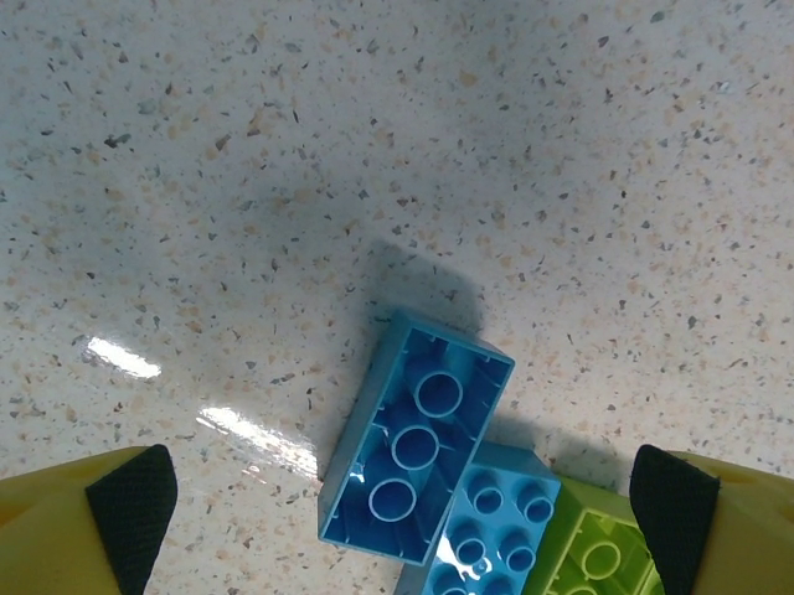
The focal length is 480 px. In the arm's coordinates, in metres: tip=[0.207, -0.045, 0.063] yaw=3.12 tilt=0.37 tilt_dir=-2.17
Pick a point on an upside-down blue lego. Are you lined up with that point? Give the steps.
Upside-down blue lego: at (417, 446)
Where the gripper would land: (374, 400)
Error right in the image ≈ 0.011 m
Error up in the image ≈ -0.014 m
Image right, in the arm's axes = (cos(yaw), sin(yaw)) = (cos(3.12), sin(3.12)) = (-1.000, 0.022)
Image up, in the arm's axes = (-sin(yaw), cos(yaw)) = (-0.022, -1.000)
Move = error right · image right + error up · image up = 0.011 · (-1.000, 0.022) + (-0.014) · (-0.022, -1.000) = (-0.011, 0.014) m
Target = tip + move = (0.207, -0.045) + (-0.011, 0.014) = (0.196, -0.031) m
Distance to move = √((-0.011)² + 0.014²) = 0.018 m
Lined up (within 0.02 m)? 0.018 < 0.02, so yes
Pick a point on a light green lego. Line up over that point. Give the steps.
Light green lego: at (602, 559)
Where the gripper would land: (374, 400)
Error right in the image ≈ 0.070 m
Error up in the image ≈ -0.056 m
Image right, in the arm's axes = (cos(yaw), sin(yaw)) = (cos(3.12), sin(3.12)) = (-1.000, 0.022)
Image up, in the arm's axes = (-sin(yaw), cos(yaw)) = (-0.022, -1.000)
Move = error right · image right + error up · image up = 0.070 · (-1.000, 0.022) + (-0.056) · (-0.022, -1.000) = (-0.069, 0.058) m
Target = tip + move = (0.207, -0.045) + (-0.069, 0.058) = (0.138, 0.013) m
Distance to move = √((-0.069)² + 0.058²) = 0.090 m
Already lined up (within 0.02 m)? 0.090 ≥ 0.02, so no
